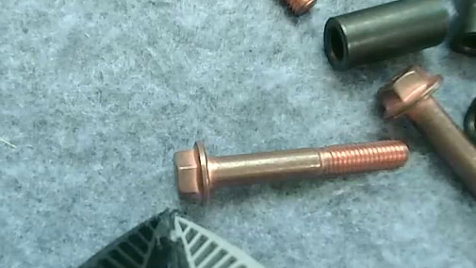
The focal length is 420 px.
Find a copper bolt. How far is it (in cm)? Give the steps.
Location: (289, 161)
Opposite edges: (175, 170), (391, 169)
Size in pixels = √((391 − 175)² + (170 − 169)²) = 216 px
Real size ≈ 7.1 cm
Depth = focal length × real size / size in pixels = 420 × 7.1 / 216 = 13.8 cm
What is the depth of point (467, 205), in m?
0.140
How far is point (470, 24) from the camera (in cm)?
13.5
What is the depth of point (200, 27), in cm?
14.7
